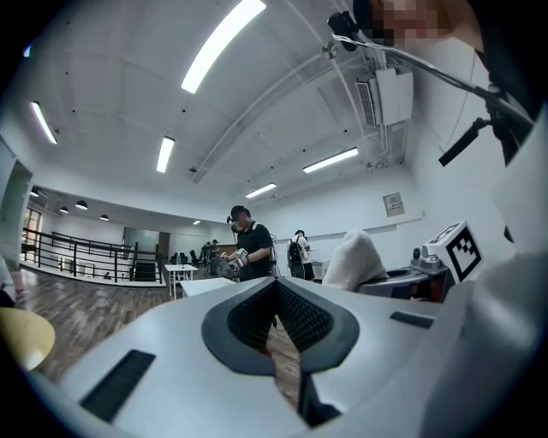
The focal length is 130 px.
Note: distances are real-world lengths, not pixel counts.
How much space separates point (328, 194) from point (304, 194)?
2.833 feet

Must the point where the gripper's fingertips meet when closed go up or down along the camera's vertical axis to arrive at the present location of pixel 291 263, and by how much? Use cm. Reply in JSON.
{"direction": "down", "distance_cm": 96.3}

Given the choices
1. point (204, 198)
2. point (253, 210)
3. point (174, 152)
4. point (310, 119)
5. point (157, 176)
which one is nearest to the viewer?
point (310, 119)

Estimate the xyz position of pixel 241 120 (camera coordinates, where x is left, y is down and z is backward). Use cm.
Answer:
(63.5, -188.2, -214.0)

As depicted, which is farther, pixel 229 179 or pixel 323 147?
pixel 229 179

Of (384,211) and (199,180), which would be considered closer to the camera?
(384,211)

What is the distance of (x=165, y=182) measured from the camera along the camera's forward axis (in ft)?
10.812

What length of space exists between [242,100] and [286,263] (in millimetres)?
4831

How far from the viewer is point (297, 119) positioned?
84.90 inches

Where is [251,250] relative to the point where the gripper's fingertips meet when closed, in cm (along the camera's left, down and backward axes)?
(27.5, 33.8, -134.0)

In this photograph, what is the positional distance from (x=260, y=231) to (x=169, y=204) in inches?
142.14

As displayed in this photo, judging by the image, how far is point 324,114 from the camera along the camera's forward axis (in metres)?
1.997

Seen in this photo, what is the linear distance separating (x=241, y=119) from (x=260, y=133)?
0.561 meters

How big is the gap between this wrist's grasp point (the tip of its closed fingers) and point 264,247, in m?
1.311

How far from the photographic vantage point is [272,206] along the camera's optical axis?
5.325m

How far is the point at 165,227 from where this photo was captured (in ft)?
16.656

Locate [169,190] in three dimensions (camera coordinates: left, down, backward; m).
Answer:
(3.293, -0.825, -3.388)

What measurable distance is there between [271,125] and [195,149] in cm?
199.3

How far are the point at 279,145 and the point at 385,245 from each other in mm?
3688

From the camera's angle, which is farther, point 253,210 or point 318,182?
point 253,210

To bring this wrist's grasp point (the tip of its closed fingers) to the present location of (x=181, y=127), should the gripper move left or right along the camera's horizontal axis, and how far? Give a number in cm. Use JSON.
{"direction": "left", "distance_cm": 203.5}

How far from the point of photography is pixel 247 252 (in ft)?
4.778

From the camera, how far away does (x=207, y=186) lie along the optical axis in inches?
172.80

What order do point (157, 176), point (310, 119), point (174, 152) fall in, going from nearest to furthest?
point (310, 119), point (174, 152), point (157, 176)

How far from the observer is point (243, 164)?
3459 millimetres

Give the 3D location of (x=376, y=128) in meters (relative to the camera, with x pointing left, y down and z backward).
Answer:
(-2.068, -1.787, -1.915)

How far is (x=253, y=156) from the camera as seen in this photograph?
10.362 ft
